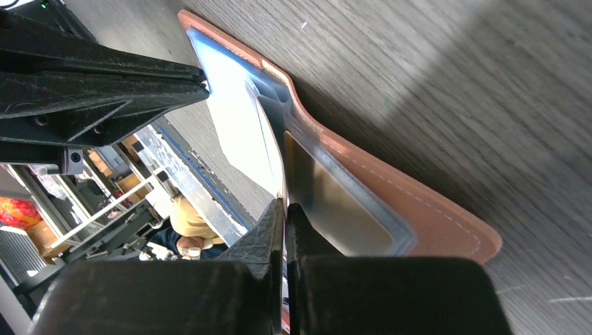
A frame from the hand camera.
[request] Using depth, how far is pixel (140,114) from pixel (103,124)? Give it in cm. A rough figure will do.
[reply] 2 cm
[request] Now find how far pixel (213,70) is from pixel (310,56). Give it in cm. A rough figure will do.
[reply] 7 cm
[request] Could you figure out which of pixel (103,124) and pixel (540,195) is farther away?
[reply] pixel (103,124)
[request] Would you say pixel (213,70) or pixel (211,107) is farther from the camera?
[reply] pixel (211,107)
[request] What's the distance between pixel (540,195) and pixel (89,139)? Give it in cm. A rough figure will do.
[reply] 20 cm
